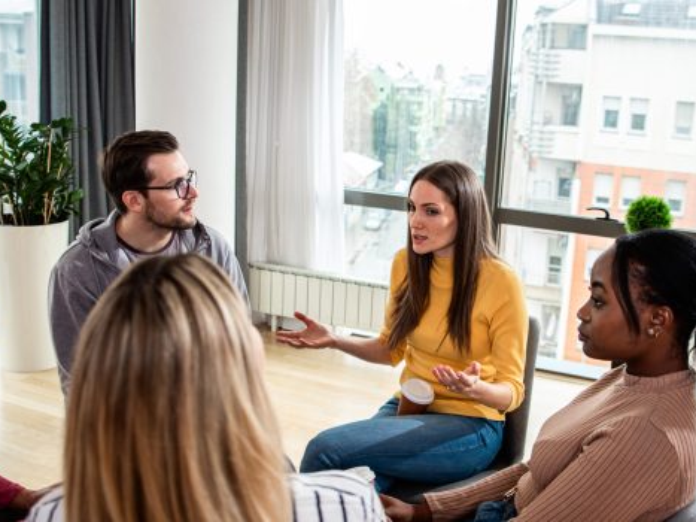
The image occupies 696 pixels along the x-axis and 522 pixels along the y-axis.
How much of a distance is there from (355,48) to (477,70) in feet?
2.52

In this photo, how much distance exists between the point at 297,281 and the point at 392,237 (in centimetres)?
62

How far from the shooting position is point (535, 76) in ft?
13.8

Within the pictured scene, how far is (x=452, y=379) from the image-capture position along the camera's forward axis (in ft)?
6.33

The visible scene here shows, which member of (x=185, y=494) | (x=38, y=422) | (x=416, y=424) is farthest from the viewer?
(x=38, y=422)

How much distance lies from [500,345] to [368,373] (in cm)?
224

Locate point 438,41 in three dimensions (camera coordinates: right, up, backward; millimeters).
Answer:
(510, 1232, -4475)

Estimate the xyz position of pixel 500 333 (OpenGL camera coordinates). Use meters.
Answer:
(0.43, -0.20, -2.24)

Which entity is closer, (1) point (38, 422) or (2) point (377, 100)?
(1) point (38, 422)

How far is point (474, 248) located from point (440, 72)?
2.40 meters

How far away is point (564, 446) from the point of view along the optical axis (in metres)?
1.63

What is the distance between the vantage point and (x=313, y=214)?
4830 mm

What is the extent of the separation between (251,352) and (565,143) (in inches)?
139

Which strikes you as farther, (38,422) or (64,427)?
(38,422)

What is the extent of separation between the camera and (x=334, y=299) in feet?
15.5

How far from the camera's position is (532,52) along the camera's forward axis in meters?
4.20

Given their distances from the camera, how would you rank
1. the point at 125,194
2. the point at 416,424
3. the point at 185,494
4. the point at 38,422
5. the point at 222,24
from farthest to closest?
the point at 222,24 → the point at 38,422 → the point at 125,194 → the point at 416,424 → the point at 185,494

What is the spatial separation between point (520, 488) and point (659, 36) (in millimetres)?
2914

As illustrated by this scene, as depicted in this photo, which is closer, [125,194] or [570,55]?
[125,194]

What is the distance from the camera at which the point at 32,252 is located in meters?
4.11

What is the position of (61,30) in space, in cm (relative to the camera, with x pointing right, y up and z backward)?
(-152, 124, -451)

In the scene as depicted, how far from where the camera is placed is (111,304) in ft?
3.19

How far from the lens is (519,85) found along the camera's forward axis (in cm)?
427
